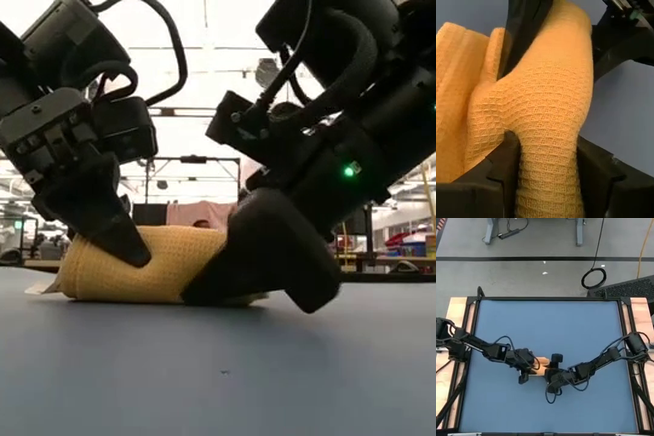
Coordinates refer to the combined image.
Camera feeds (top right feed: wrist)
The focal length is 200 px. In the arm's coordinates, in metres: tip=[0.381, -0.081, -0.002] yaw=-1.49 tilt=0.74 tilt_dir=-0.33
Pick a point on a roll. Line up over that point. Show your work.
Roll: pixel (541, 109)
Spot straight below the gripper: (542, 145)
Gap right in the picture ≈ -0.012 m
Gap up in the picture ≈ 0.011 m
Picture right, in the arm's axes = (cos(yaw), sin(yaw)) = (cos(-1.49), sin(-1.49)) = (0.081, -0.997)
Picture up, in the arm's axes = (-sin(yaw), cos(yaw)) = (0.997, 0.081)
Move = gap right · picture right + gap up · picture up = -0.012 · (0.081, -0.997) + 0.011 · (0.997, 0.081) = (0.010, 0.013) m
Target = tip + move = (0.381, -0.081) + (0.010, 0.013) = (0.391, -0.068) m
Distance to move = √(0.010² + 0.013²) = 0.016 m
Lined up before moving (within 0.02 m)? 0.016 < 0.02, so yes
